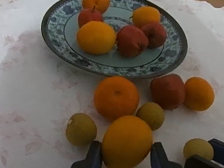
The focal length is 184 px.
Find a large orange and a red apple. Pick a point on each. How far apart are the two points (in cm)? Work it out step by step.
Large orange: at (126, 143), depth ≈ 10.7 cm
Red apple: at (167, 91), depth ≈ 15.2 cm
Gap in the image plane ≈ 4.8 cm
Depth gap = 15.2 − 10.7 = 4.5 cm
Total distance = √(gap in the image plane² + depth gap²) = √(4.8² + 4.5²) = 6.6 cm
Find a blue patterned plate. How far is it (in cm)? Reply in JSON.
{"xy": [170, 62], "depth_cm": 19.0}
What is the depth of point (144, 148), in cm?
11.1
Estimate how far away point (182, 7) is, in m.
0.308
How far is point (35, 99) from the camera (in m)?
0.149
